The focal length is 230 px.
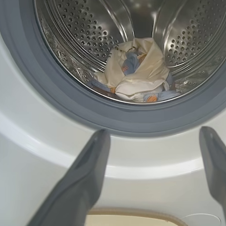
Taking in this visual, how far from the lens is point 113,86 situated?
435 millimetres

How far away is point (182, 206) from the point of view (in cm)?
42.6

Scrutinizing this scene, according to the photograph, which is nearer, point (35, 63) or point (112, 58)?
point (35, 63)

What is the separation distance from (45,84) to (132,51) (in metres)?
0.225

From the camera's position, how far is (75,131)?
1.169 ft

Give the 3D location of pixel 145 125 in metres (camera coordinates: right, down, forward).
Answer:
(0.050, 0.020, 0.347)

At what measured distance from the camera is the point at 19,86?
31.5 centimetres

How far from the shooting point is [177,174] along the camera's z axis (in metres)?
0.374

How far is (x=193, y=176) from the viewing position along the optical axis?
374mm

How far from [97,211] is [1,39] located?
1.020 ft

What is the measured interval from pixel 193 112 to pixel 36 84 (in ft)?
0.703

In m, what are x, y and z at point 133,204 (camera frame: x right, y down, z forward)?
(0.040, 0.167, 0.429)

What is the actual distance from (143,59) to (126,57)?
0.042 m

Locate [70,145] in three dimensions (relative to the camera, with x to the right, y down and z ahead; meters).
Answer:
(-0.061, 0.049, 0.372)

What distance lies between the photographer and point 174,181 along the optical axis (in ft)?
1.260

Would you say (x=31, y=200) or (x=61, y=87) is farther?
(x=31, y=200)

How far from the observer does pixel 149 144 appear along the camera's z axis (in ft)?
1.192

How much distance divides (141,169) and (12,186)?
0.213 m

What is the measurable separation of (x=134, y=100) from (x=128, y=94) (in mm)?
16

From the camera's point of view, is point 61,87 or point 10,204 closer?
point 61,87

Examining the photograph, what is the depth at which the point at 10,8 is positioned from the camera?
0.836 ft
